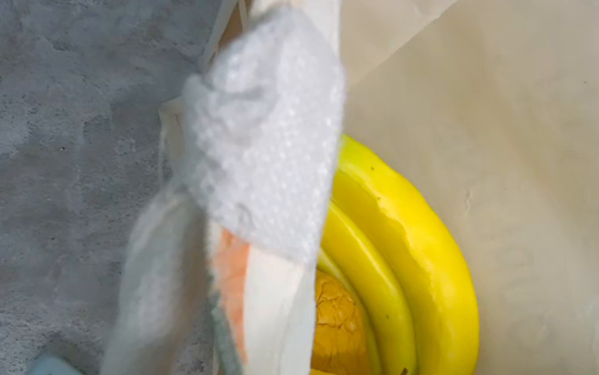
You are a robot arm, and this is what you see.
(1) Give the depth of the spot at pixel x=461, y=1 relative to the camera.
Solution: 19.5 cm
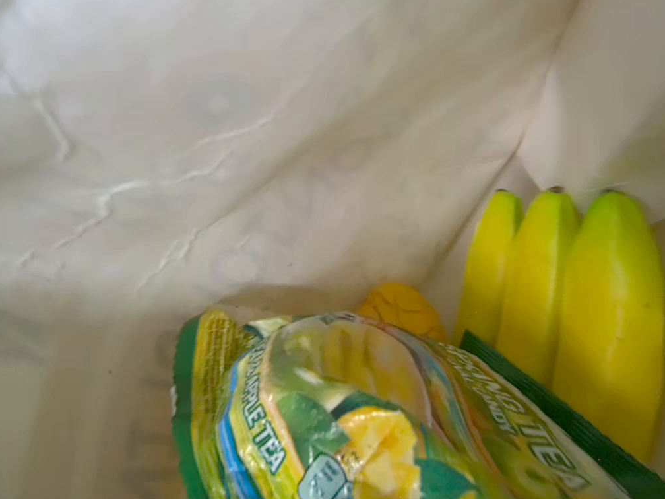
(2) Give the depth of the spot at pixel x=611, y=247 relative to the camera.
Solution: 17.1 cm
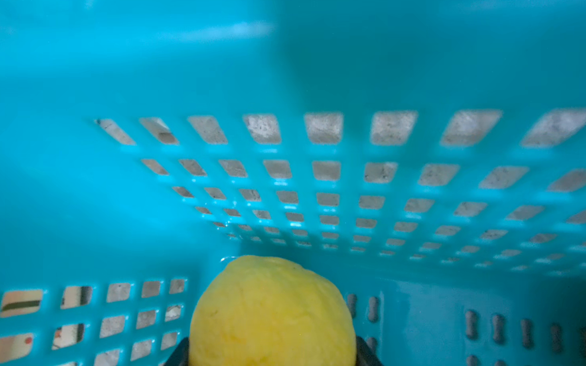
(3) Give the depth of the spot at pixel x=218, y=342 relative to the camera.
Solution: 7.0 cm
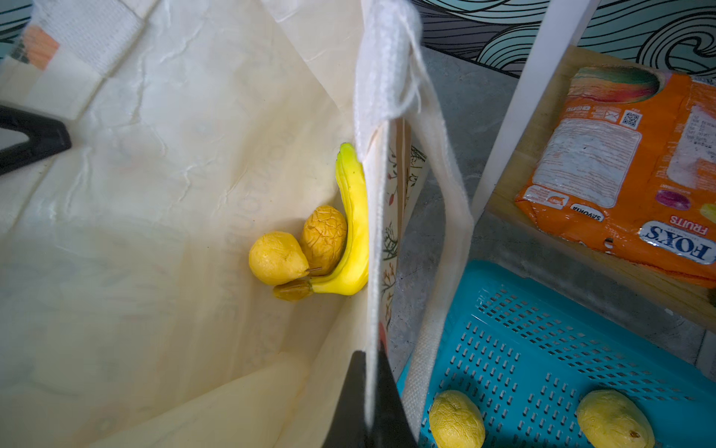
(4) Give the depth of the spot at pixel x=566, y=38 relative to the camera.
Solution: 9.4 cm
